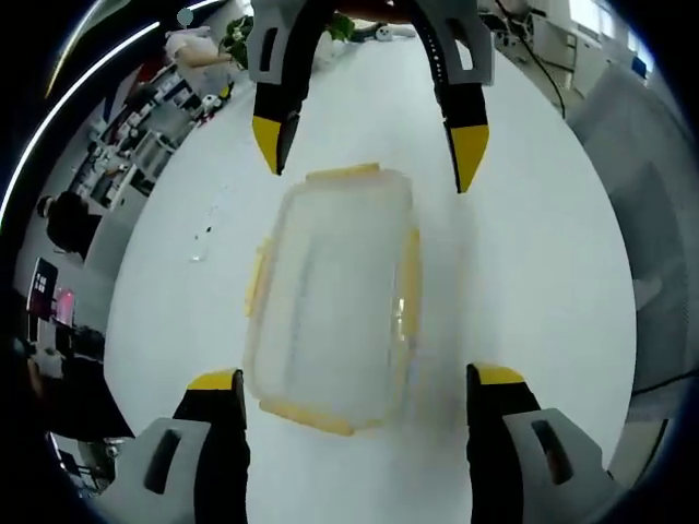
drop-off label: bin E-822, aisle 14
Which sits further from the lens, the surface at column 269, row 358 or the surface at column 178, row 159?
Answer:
surface at column 178, row 159
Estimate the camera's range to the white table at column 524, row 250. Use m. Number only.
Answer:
0.174
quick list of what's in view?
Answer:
A clear-lidded container with yellow clips, a white table, yellow-tipped gripper jaws, a green plant, and people and desks in the background.
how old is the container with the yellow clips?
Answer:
Can't tell its age from a photo.
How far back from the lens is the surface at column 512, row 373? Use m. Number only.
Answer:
0.077
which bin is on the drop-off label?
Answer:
Bin E-822
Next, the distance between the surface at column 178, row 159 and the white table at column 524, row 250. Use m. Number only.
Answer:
0.959
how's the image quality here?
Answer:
It's soft and a bit blurry, with strong fisheye distortion and dark corners.
